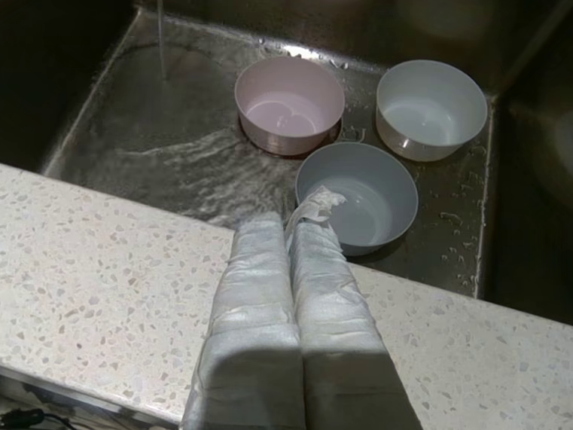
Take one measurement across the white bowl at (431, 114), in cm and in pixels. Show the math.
Physical span ~ 11.6 cm
Edges: (431, 60), (431, 161)
Apparent span = 161 - 60 = 101 px
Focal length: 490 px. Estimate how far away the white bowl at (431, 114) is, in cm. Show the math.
Depth = focal length * physical span / apparent span = 490 * 11.6 / 101 = 56.3 cm
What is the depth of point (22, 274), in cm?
23.5
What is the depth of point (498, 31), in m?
0.522
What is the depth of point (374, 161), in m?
0.504
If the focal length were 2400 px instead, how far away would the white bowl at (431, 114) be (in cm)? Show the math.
Depth = focal length * physical span / apparent span = 2400 * 11.6 / 101 = 275.6 cm
